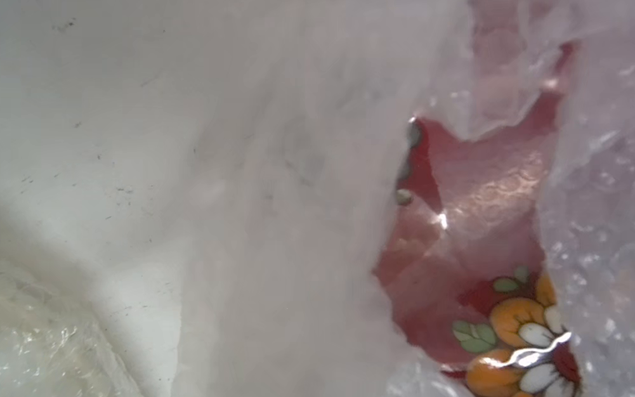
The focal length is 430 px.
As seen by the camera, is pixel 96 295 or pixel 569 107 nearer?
pixel 569 107

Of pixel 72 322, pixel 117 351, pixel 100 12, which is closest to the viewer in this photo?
pixel 100 12

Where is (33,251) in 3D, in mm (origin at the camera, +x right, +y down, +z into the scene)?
(-117, 20, 160)

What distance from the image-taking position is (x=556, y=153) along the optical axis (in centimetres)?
13.7

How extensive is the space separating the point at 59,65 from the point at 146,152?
4.0 cm

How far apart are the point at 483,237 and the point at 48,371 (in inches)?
6.35

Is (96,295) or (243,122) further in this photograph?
(96,295)

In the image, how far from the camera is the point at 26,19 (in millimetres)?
133

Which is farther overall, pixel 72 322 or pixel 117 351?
pixel 117 351

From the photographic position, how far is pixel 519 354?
160 millimetres

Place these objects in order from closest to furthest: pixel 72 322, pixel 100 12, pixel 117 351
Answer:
pixel 100 12 < pixel 72 322 < pixel 117 351

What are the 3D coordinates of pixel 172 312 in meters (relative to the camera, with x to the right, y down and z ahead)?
(-0.062, 0.045, 0.172)

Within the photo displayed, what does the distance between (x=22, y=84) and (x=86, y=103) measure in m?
0.024

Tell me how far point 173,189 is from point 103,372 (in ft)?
0.244

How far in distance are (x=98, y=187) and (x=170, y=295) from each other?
5.0 cm

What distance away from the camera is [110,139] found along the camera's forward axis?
147 millimetres

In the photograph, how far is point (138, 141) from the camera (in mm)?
148

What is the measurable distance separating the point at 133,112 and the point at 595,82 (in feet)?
0.471

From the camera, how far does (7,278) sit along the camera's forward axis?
0.493 feet

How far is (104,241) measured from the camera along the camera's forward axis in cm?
16.0

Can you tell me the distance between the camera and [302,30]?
13.8 centimetres

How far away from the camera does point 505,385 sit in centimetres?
16.4

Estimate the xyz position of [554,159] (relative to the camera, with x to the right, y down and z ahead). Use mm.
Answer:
(69, -11, 138)
